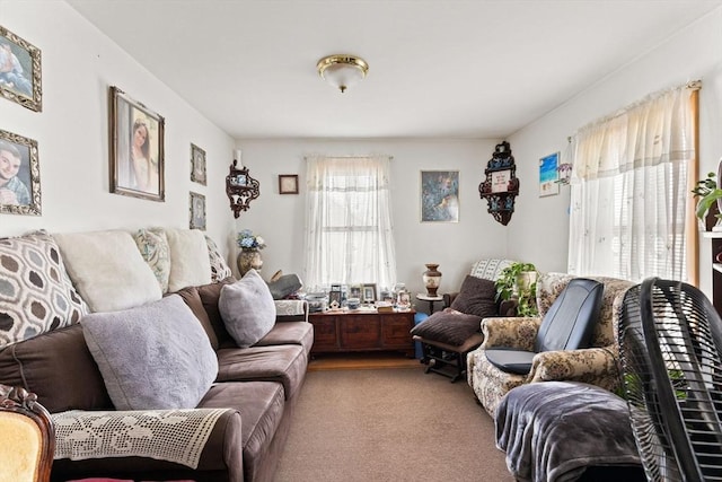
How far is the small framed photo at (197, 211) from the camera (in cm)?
309.3
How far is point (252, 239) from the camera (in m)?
3.764
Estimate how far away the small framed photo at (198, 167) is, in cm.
311.1
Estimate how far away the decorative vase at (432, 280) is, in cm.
396.3
